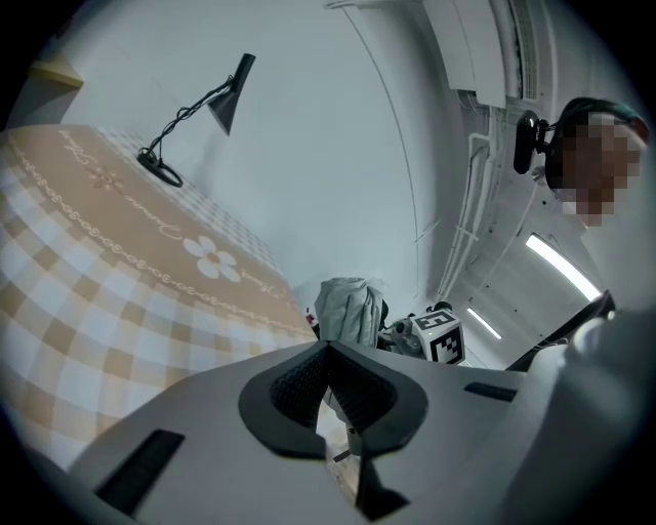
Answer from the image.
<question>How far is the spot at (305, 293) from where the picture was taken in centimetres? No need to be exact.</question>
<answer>~152 cm</answer>
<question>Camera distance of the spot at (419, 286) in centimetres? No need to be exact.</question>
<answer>~332 cm</answer>
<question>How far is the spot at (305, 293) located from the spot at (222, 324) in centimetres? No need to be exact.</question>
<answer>~129 cm</answer>
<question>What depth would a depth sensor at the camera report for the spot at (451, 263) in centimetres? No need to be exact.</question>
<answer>~247 cm</answer>
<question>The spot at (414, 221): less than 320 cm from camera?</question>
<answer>yes</answer>
